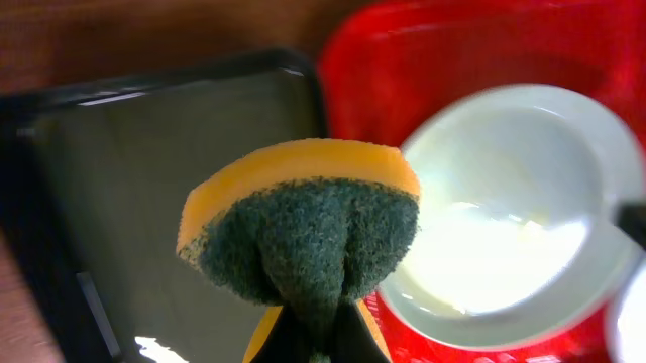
width of the sponge? Spell it out.
forty-three millimetres
Tell me the distance from the viewpoint to the red tray at (416, 53). Spell it out.
two hundred two millimetres
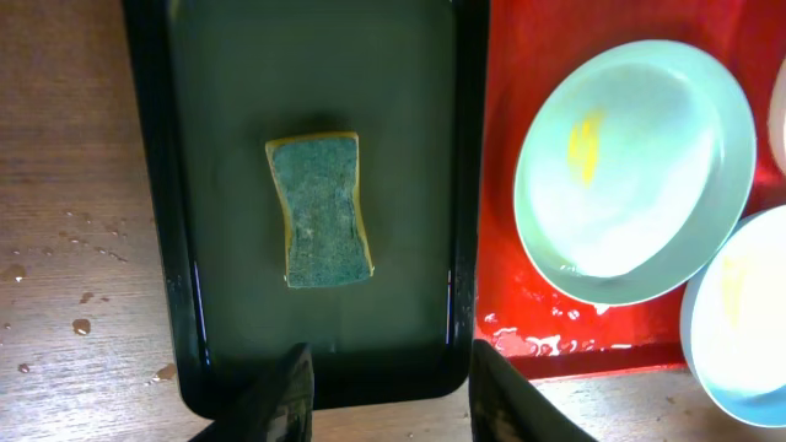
Tell me the distance from the viewpoint to the dark green tray at (260, 71). Spell it out.
two hundred forty-three millimetres
